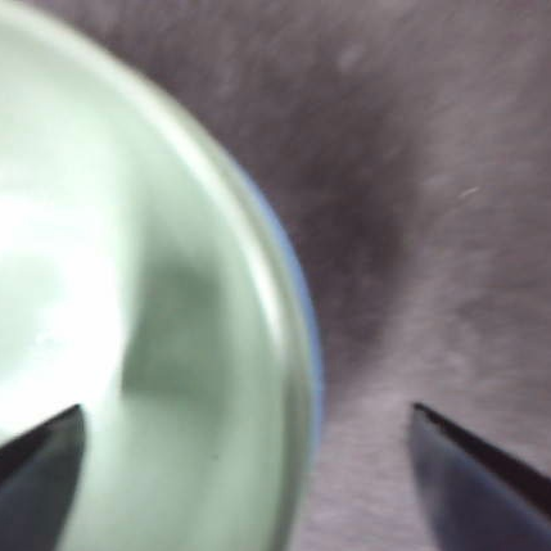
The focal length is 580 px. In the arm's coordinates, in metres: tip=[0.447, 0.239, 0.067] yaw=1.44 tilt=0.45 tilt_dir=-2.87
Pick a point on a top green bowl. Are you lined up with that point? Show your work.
Top green bowl: pixel (21, 321)
Where the gripper would land: (254, 444)
Gap right in the picture ≈ -0.068 m
Gap up in the picture ≈ 0.026 m
Picture right, in the arm's axes = (cos(yaw), sin(yaw)) = (cos(1.44), sin(1.44)) = (0.130, 0.991)
Picture up, in the arm's axes = (-sin(yaw), cos(yaw)) = (-0.991, 0.130)
Move = gap right × picture right + gap up × picture up = -0.068 × (0.130, 0.991) + 0.026 × (-0.991, 0.130) = (-0.035, -0.064) m
Target = tip + move = (0.447, 0.239) + (-0.035, -0.064) = (0.412, 0.175) m
Distance to move = √((-0.035)² + (-0.064)²) = 0.073 m
Lined up (within 0.02 m)? 0.073 ≥ 0.02, so no
